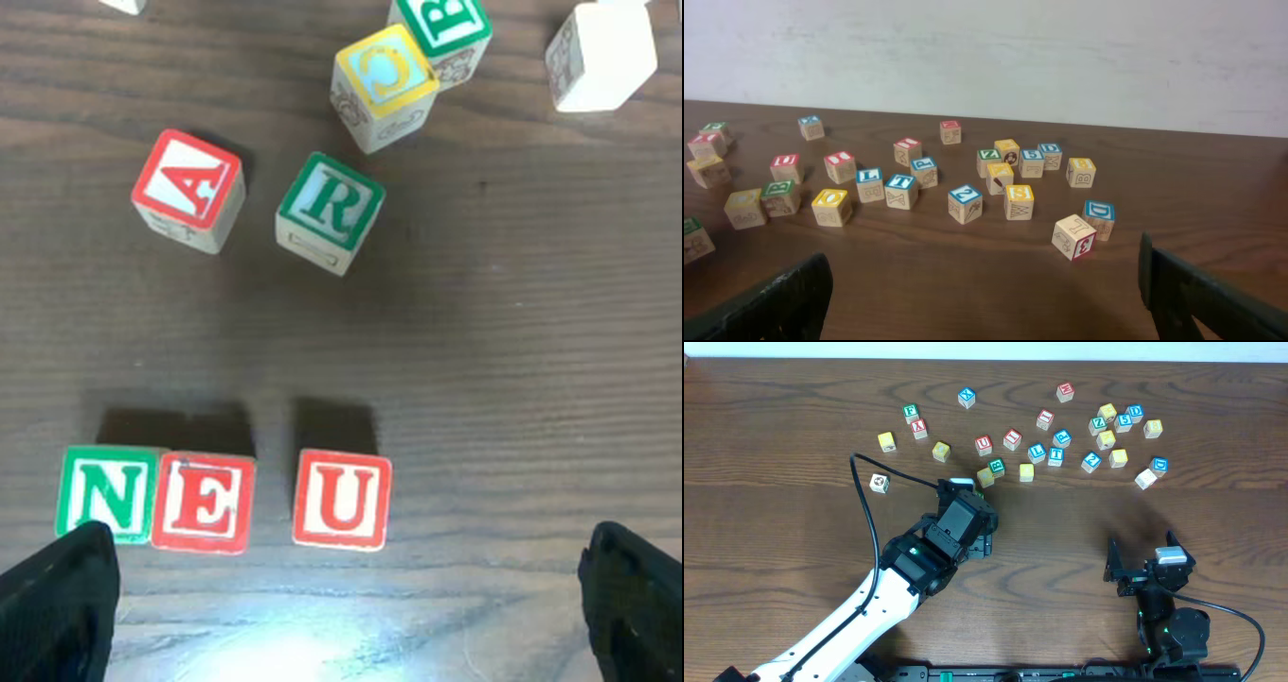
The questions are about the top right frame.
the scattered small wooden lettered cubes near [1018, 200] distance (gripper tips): 26 cm
